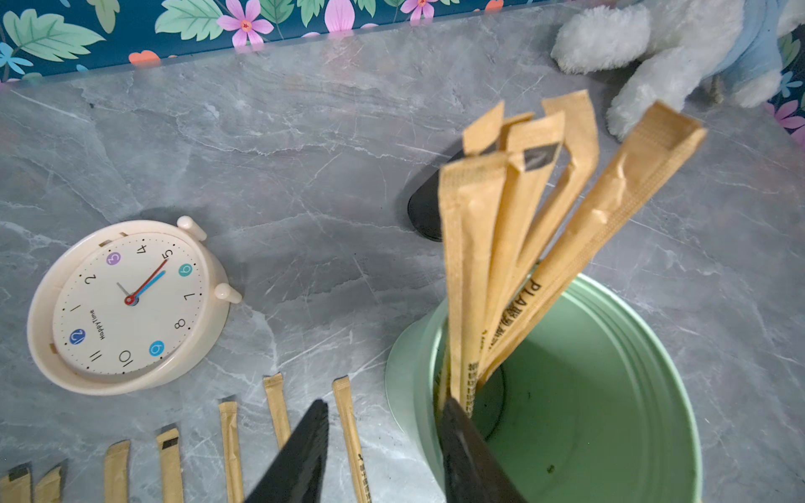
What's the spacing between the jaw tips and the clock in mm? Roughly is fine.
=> 234
